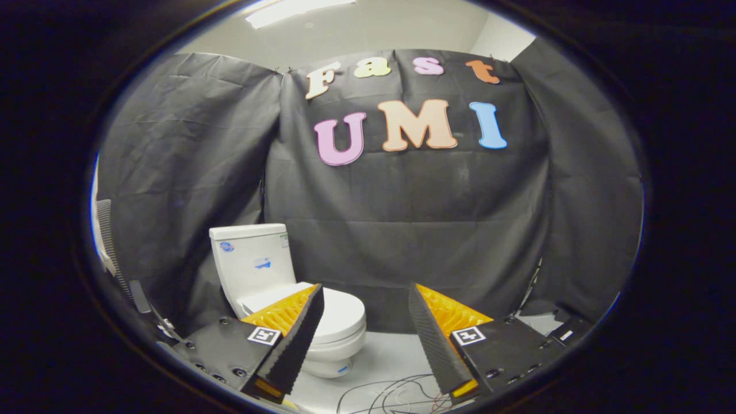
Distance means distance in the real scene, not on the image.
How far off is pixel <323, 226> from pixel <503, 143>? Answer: ~103.5 centimetres
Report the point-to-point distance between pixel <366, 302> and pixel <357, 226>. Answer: Estimated: 47.8 centimetres.
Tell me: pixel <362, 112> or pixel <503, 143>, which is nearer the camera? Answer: Pixel <503, 143> is closer to the camera.
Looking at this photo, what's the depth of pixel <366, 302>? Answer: Its depth is about 91.6 centimetres.
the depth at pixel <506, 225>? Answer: Somewhere near 73.4 centimetres.
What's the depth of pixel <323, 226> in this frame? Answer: 94.9 centimetres from the camera.
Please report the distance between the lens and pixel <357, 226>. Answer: Close to 90.2 centimetres.
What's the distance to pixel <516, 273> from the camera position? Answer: 71.3 centimetres or so.
